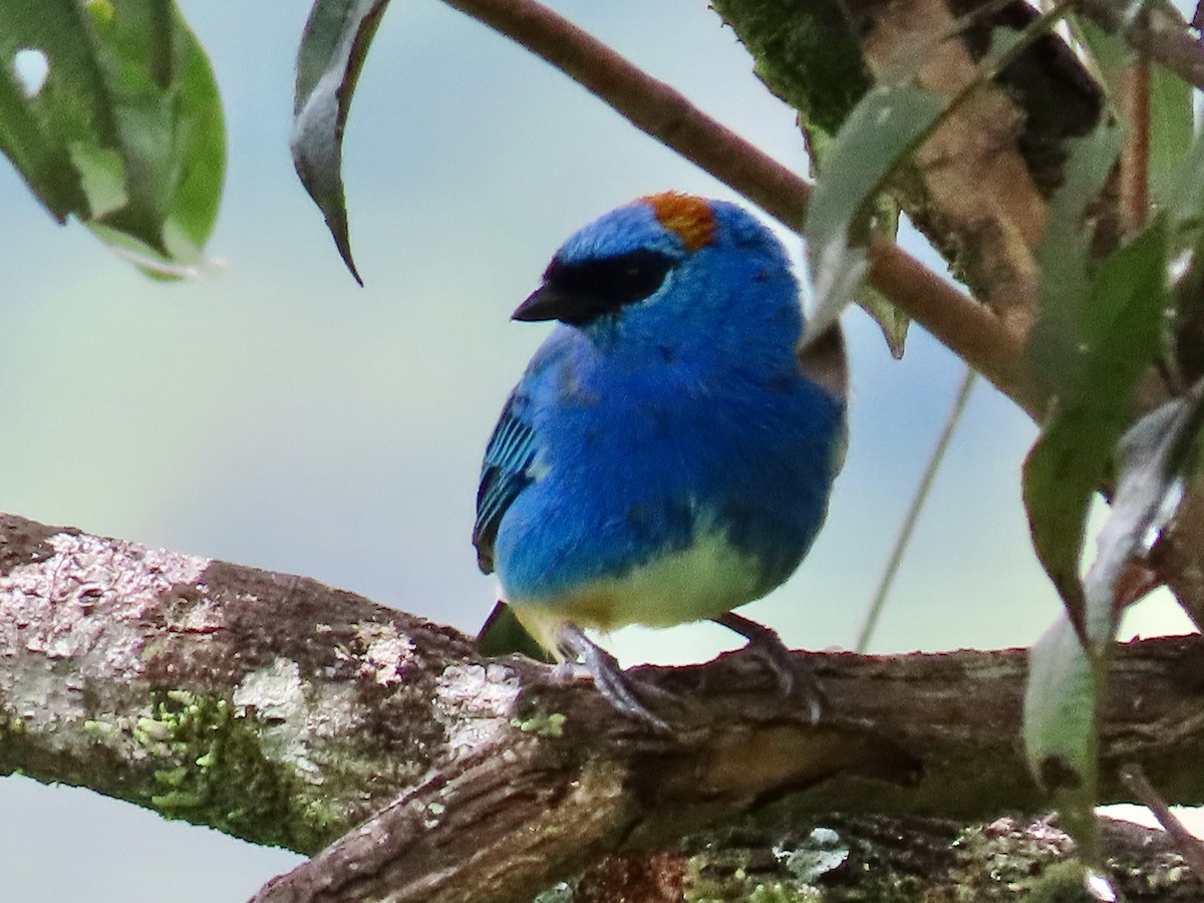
For the bird at (660, 437) versus the surface at (77, 198), the deeper object is the bird at (660, 437).
The actual distance between the bird at (660, 437) and the surface at (33, 107) is close to 11.5 cm.
In this image, the depth of the surface at (751, 732) is roughly 32.8 cm.
Along the camera's viewing axis, the surface at (182, 262) is 28.6 cm out.
